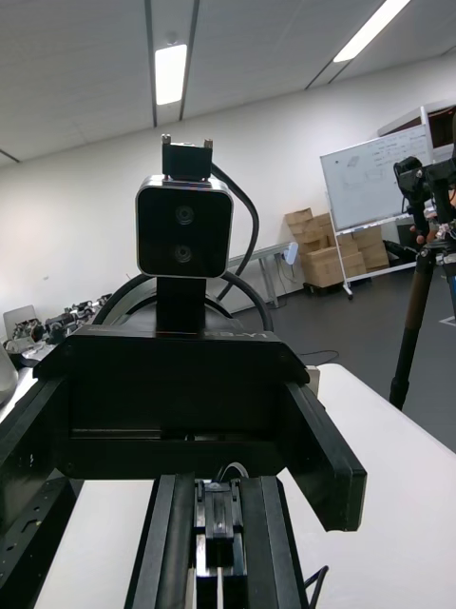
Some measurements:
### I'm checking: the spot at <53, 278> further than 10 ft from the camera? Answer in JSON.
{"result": true}

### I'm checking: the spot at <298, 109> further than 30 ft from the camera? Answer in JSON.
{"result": false}

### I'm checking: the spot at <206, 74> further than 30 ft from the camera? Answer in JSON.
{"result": false}

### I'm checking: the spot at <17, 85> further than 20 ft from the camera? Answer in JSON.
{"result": false}

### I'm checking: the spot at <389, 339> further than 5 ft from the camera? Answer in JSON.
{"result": true}

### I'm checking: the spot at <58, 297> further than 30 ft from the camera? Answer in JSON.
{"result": false}

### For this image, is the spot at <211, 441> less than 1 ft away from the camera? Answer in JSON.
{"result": true}

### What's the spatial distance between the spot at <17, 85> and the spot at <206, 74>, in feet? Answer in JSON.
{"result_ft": 6.0}

